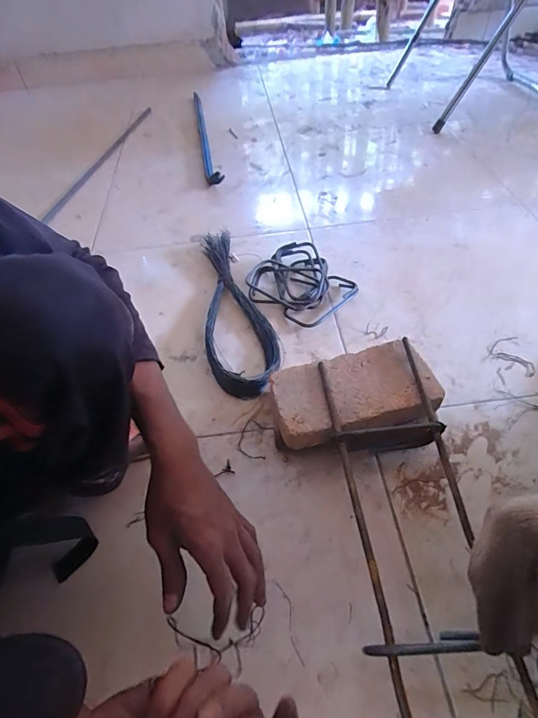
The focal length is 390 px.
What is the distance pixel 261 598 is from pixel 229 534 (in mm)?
77

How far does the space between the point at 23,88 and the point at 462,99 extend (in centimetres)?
151.0

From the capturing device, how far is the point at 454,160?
1.076 meters

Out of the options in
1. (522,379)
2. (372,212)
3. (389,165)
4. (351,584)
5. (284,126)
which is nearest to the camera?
(351,584)

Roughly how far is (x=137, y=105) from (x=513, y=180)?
4.303ft

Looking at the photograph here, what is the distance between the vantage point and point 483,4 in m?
1.508

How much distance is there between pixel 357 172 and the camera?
1.073m

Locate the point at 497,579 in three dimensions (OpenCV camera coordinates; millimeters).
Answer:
(176, 170, 303)

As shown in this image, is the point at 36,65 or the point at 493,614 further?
the point at 36,65

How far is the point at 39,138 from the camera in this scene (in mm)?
1505

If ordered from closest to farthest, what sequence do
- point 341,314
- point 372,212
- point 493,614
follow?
point 493,614 < point 341,314 < point 372,212

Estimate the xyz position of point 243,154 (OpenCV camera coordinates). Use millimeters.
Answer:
(-72, -570, 1095)

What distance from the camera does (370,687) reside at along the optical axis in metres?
0.395

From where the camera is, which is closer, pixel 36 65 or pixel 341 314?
pixel 341 314

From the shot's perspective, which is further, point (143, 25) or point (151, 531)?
point (143, 25)

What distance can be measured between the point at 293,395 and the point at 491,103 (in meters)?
1.329

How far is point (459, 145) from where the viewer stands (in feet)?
3.639

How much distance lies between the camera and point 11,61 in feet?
4.451

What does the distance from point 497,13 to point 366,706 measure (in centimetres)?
213.7

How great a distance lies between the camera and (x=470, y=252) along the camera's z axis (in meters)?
0.810

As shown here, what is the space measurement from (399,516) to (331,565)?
0.108 metres

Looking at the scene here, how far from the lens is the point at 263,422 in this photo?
0.587 metres

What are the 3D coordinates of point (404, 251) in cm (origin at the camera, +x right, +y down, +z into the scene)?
(28.5, -22.6, 82.8)
